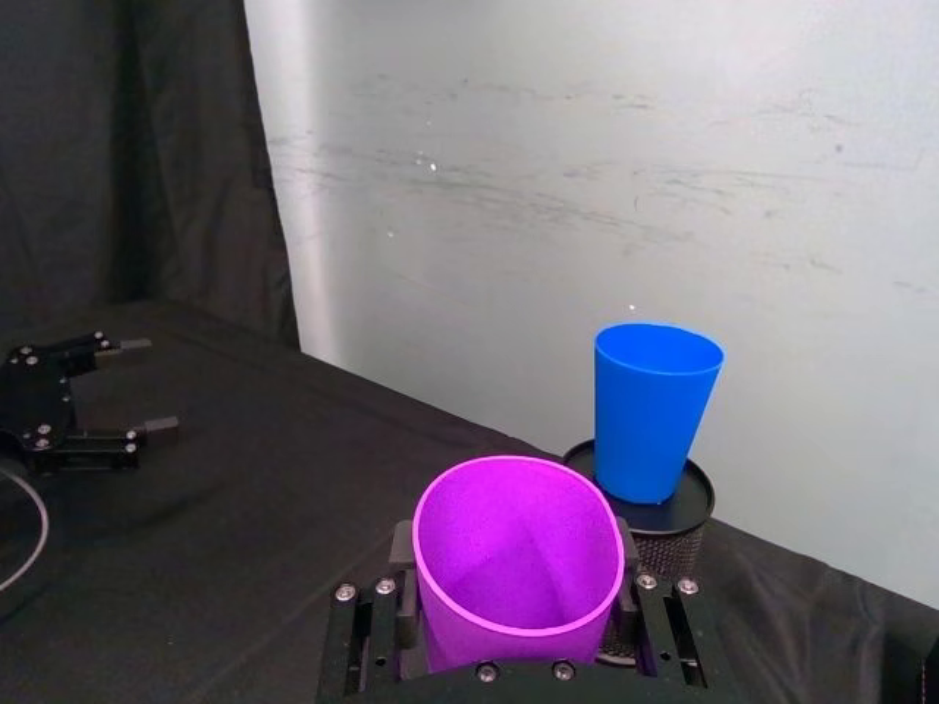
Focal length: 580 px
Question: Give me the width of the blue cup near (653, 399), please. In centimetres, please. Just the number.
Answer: 5.1

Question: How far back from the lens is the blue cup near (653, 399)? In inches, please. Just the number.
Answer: 10.6

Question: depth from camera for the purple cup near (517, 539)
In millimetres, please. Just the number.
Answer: 170

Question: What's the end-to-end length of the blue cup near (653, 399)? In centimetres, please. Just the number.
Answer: 9.6

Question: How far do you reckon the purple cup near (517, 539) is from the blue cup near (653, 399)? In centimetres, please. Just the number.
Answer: 12.8

